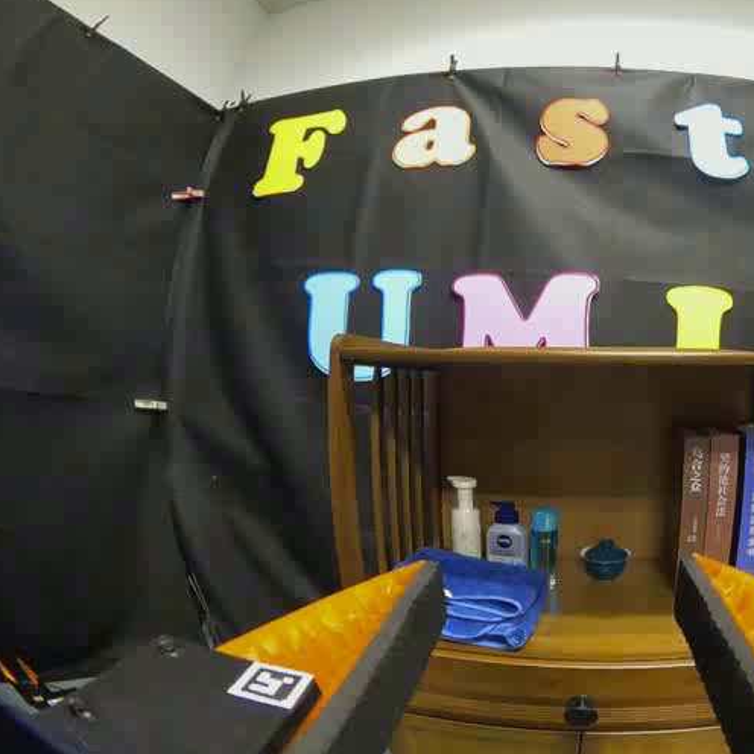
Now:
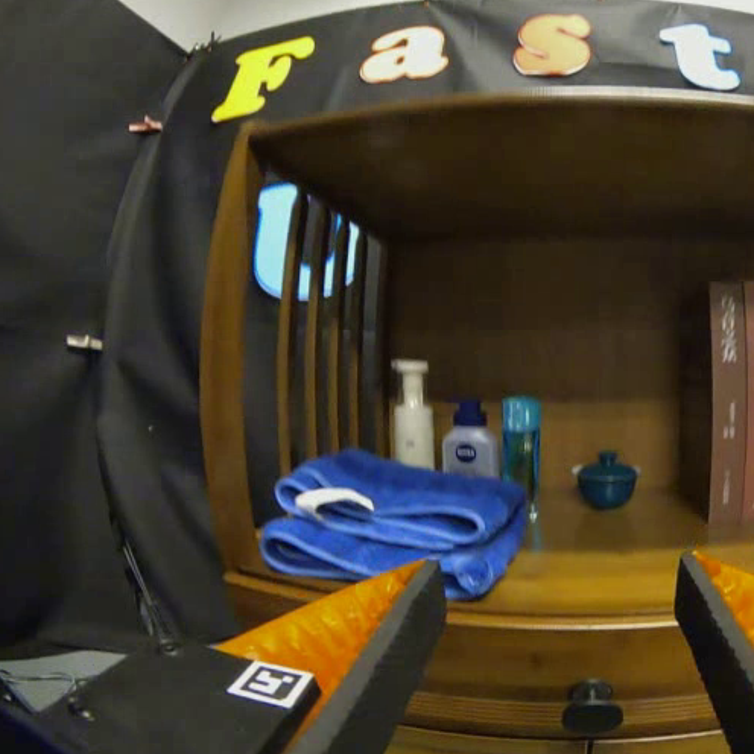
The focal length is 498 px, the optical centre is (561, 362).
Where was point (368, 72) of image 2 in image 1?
[400, 156]
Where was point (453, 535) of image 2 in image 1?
[502, 612]
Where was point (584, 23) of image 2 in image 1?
[602, 108]
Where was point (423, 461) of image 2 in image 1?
[473, 551]
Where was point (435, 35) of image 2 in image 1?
[461, 117]
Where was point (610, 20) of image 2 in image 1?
[627, 101]
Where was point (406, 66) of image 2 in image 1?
[436, 151]
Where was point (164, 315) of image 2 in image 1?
[225, 382]
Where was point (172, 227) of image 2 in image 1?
[226, 300]
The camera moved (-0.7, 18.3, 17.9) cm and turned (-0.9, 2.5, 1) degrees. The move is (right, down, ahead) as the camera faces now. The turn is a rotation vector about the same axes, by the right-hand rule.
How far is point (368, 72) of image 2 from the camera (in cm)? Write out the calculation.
In image 1: (400, 156)
Lens distortion: too large to triangulate
Estimated depth ≈ 97.4 cm
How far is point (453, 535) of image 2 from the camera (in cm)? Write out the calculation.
In image 1: (502, 612)
Lens distortion: too large to triangulate
Estimated depth ≈ 31.1 cm
